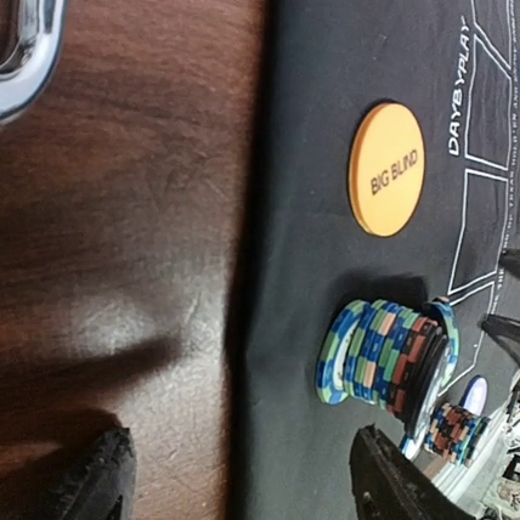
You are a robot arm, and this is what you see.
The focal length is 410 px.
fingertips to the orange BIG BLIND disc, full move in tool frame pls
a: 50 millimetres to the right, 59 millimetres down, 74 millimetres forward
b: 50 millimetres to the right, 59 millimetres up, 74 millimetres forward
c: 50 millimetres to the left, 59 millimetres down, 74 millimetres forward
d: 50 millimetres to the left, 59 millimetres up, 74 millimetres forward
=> b
